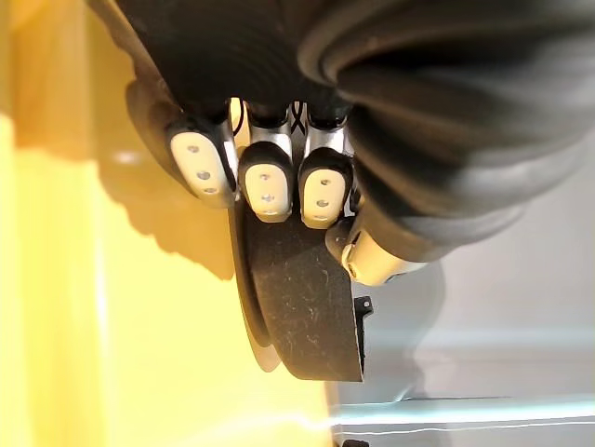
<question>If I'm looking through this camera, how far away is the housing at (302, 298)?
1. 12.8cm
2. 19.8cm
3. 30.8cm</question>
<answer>1.</answer>
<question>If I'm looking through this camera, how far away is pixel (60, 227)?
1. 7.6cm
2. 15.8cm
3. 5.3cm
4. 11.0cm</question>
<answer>1.</answer>
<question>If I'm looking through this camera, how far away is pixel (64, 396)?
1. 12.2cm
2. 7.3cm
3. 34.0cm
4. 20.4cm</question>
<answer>2.</answer>
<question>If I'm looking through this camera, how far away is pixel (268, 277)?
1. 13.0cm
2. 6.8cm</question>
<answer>1.</answer>
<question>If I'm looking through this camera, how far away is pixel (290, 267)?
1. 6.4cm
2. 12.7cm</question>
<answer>2.</answer>
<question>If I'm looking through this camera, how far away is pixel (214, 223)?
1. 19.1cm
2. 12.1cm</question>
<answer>2.</answer>
